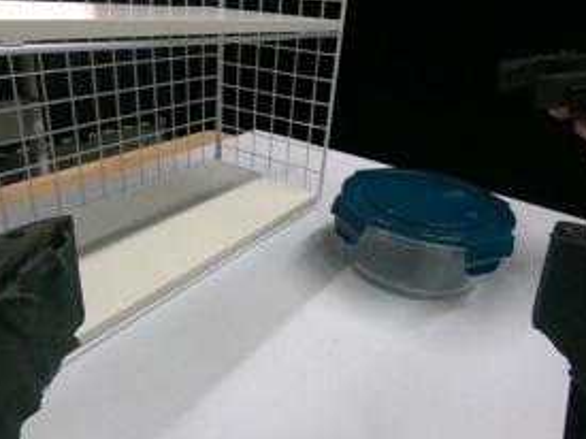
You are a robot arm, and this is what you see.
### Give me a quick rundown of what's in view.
A round clear container with a dark teal clip-on lid sits on a white tabletop. To its left is a white wire-grid rack with pale shelves, and black gripper fingers show at the left and right edges. The background is mostly dark, with another dark device and part of a hand at the upper right.

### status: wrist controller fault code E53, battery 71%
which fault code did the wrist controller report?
The wrist controller reported fault code E53.

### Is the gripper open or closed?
The gripper is open, with its fingers spread wide apart.

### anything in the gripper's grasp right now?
No, nothing

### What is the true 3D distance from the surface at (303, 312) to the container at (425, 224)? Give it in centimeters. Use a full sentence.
A straight line from the surface at (303, 312) to the container at (425, 224) would be 12.6 cm long.

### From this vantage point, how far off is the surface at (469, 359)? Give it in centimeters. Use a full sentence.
Measured from the camera, the surface at (469, 359) is 33.5 cm away.

